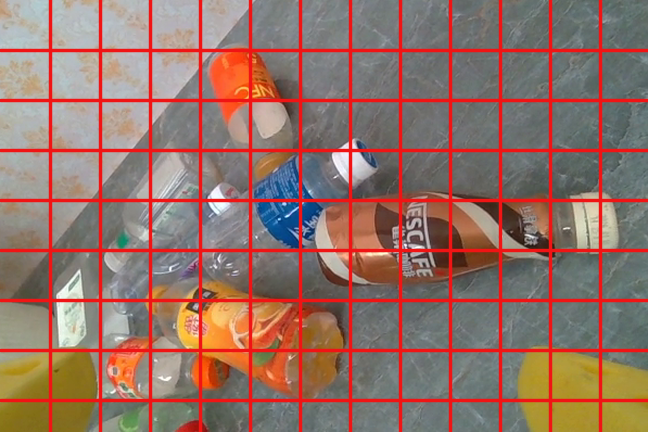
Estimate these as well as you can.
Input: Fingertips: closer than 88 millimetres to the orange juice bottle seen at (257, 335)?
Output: No.
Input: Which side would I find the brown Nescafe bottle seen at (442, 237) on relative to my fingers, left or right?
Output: Right.
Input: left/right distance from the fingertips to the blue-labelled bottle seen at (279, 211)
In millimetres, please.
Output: 19 millimetres left.
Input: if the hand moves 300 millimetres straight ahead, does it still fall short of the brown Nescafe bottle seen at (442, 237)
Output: No.
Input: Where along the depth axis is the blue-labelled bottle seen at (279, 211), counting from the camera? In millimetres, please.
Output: About 311 millimetres.
